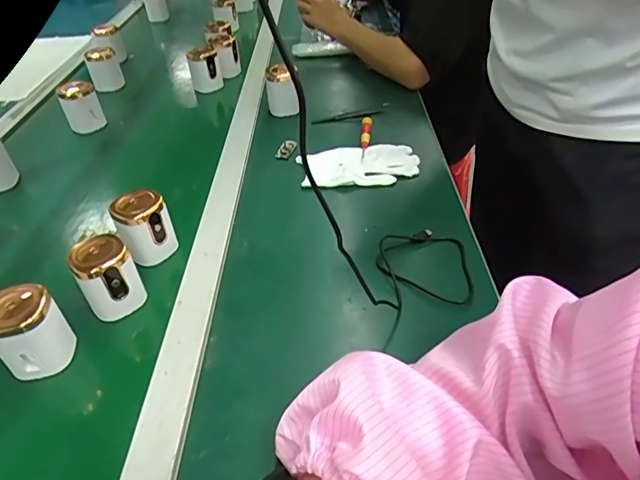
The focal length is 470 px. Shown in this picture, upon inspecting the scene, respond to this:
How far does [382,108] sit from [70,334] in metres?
0.58

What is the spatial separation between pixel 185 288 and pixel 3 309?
0.16 m

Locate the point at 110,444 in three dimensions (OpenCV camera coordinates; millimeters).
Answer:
(-224, 218, 503)

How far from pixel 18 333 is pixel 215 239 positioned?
0.23 metres

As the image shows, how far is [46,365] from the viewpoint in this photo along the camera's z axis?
1.439 feet

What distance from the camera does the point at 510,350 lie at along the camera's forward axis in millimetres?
304

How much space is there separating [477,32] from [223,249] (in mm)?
458

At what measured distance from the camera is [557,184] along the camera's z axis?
62.9cm

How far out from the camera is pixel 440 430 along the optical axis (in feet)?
1.01

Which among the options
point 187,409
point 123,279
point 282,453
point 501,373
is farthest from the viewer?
point 123,279

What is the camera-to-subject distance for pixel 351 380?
317 millimetres

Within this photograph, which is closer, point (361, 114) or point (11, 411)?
point (11, 411)

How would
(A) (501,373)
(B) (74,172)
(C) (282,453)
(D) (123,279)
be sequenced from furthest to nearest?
(B) (74,172), (D) (123,279), (C) (282,453), (A) (501,373)

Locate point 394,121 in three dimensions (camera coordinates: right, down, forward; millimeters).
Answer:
(121, -192, 767)

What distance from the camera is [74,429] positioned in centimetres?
49.3

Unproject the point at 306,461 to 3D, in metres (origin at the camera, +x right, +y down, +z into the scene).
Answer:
(-0.009, 0.143, 0.304)

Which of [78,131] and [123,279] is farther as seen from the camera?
[78,131]

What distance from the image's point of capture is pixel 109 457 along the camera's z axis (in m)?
0.50

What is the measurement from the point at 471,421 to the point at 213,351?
9.75 inches

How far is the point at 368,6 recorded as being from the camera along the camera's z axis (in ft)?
3.89

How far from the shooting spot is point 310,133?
819mm

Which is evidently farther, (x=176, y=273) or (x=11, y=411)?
(x=176, y=273)

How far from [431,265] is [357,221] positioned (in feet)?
0.37
